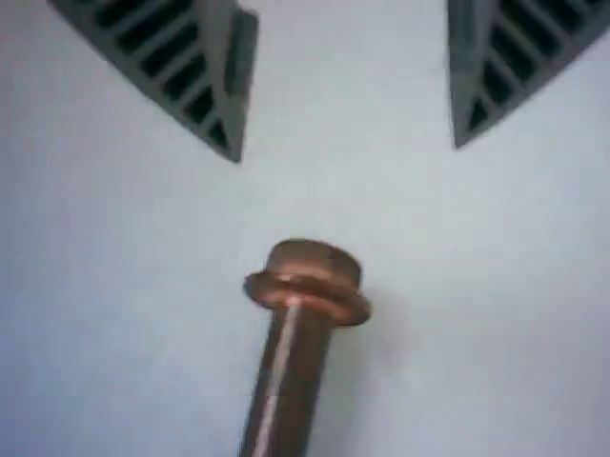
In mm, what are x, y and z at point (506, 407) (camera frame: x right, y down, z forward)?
(112, 98, 231)

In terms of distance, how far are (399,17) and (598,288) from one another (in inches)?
5.89

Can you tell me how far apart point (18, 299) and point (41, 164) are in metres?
0.067

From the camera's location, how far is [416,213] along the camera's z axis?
172mm

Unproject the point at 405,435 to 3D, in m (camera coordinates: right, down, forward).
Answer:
(0.061, 0.118, 0.241)

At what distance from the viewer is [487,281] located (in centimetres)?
18.9

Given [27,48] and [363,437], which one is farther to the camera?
[363,437]

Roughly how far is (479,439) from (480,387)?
43 mm

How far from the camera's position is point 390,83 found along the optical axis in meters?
0.146

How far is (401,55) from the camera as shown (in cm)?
14.2

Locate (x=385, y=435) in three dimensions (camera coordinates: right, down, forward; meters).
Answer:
(0.050, 0.118, 0.241)

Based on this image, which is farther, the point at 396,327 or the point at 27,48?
the point at 396,327

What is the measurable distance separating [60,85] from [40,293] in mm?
92

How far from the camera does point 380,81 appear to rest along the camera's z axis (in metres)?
0.146

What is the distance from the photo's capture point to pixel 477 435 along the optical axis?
0.242 metres

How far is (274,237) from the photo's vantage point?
0.175m

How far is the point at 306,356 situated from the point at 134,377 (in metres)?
0.111

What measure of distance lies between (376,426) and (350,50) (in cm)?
19.5

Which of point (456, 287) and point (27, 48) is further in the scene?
point (456, 287)

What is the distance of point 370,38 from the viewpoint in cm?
13.9

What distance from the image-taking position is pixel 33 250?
0.174 m
